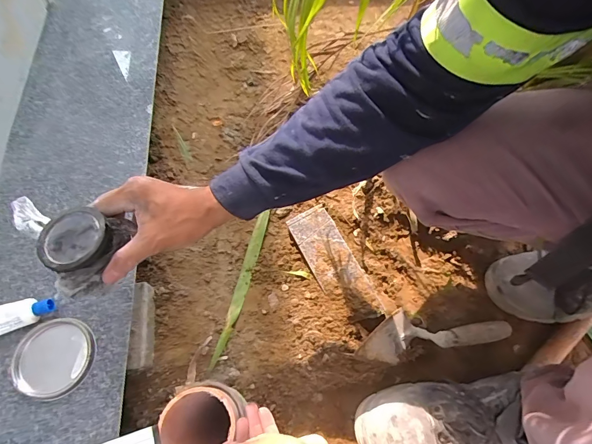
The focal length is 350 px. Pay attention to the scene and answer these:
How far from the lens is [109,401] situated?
40.9 cm

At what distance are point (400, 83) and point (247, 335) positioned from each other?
40.9 cm

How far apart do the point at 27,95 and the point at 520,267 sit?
85.2 cm

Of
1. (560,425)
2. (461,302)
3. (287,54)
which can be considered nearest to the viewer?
(560,425)

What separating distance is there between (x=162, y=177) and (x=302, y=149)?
1.372 ft

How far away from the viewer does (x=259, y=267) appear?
595 millimetres

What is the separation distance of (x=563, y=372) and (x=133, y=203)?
47.3cm

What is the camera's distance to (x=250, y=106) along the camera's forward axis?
768 millimetres

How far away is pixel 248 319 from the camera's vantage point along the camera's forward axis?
1.814 feet

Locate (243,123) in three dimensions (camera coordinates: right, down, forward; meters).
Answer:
(-0.108, -0.205, 0.737)

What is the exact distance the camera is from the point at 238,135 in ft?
2.38

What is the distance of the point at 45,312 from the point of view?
433 millimetres

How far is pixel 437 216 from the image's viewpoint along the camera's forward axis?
0.39 metres

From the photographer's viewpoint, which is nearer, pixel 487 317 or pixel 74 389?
pixel 74 389

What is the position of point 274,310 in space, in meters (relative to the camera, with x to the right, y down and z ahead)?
(-0.034, 0.140, 0.559)

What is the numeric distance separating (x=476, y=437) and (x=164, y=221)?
43.6 cm

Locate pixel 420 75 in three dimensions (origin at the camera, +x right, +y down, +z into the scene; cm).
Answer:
(10.2, -12.0, 29.0)

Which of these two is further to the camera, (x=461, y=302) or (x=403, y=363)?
(x=461, y=302)

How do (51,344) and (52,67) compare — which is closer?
(51,344)

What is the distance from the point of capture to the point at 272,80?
2.607 feet

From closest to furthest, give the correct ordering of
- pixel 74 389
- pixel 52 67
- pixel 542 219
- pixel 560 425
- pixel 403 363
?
pixel 560 425, pixel 542 219, pixel 74 389, pixel 403 363, pixel 52 67

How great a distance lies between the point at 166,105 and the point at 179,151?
12.5 centimetres

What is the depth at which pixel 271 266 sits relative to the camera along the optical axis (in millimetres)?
596
